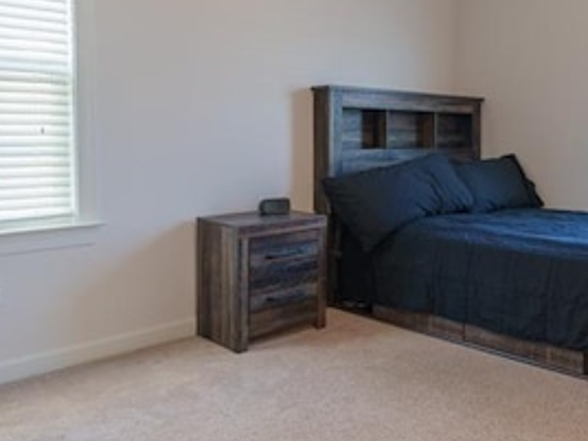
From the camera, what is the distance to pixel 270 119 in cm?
366

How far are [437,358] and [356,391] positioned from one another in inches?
20.7

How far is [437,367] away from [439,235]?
698 millimetres

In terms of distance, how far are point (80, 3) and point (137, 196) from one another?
36.6 inches

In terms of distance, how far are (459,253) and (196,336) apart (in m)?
1.43

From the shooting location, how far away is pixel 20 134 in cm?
291

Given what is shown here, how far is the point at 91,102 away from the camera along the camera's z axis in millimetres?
3021

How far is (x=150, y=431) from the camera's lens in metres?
2.40

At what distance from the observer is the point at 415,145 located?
429cm

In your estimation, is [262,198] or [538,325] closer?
[538,325]

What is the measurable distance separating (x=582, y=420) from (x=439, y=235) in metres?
1.20

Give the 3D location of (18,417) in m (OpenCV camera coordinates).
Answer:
(-0.97, 0.70, 2.57)

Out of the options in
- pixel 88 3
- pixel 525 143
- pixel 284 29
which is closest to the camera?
pixel 88 3

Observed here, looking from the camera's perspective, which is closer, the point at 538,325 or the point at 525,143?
the point at 538,325

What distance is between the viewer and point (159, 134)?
3245 millimetres

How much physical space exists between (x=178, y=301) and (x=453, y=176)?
5.80 feet

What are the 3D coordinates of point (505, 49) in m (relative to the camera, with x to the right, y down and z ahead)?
(1.57, -1.26, 4.33)

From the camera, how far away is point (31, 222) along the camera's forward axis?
297 cm

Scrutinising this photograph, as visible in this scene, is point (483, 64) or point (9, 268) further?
point (483, 64)

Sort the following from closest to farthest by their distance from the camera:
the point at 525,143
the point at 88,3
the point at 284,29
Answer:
the point at 88,3 < the point at 284,29 < the point at 525,143

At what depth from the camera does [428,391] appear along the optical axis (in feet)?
8.47

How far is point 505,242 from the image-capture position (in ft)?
9.60

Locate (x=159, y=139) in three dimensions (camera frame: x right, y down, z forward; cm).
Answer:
(-65, -42, 325)
